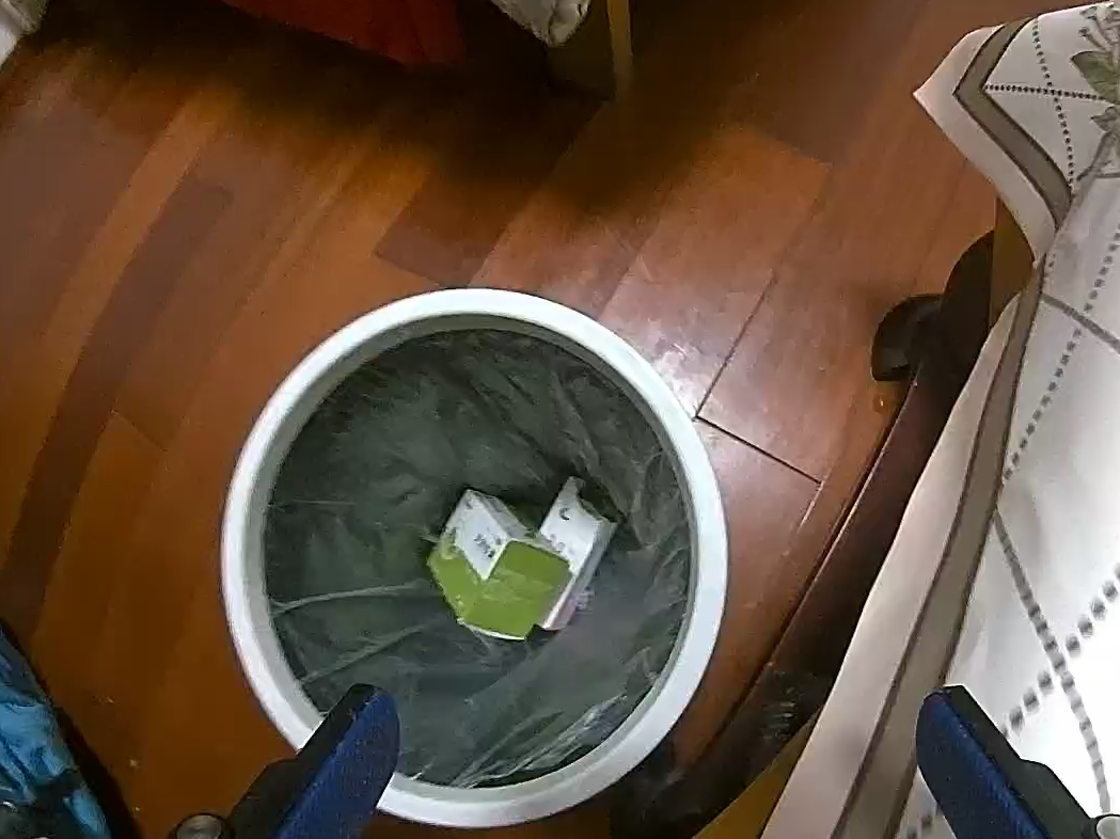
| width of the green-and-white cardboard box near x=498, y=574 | 3.9 in |
